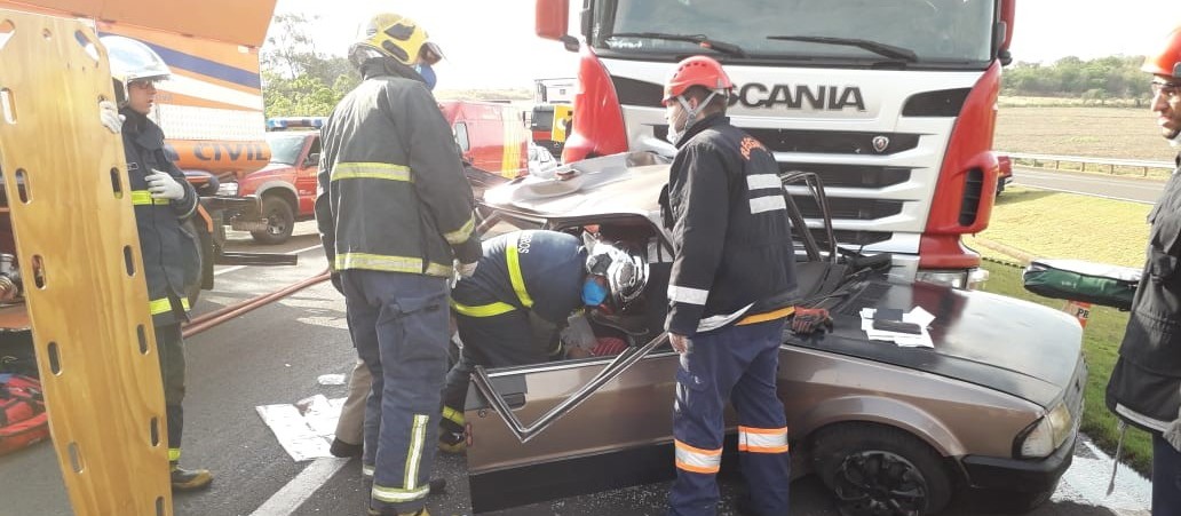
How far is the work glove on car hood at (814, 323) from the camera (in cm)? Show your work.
Edge pixels: (790, 323), (833, 323)
True size ≈ 17.3 cm
Size in pixels = 833 − 790 = 43 px
Focal length ≈ 710 px
Distance = focal length × true size ÷ size in pixels = 710 × 17.3 ÷ 43 = 285.7 cm
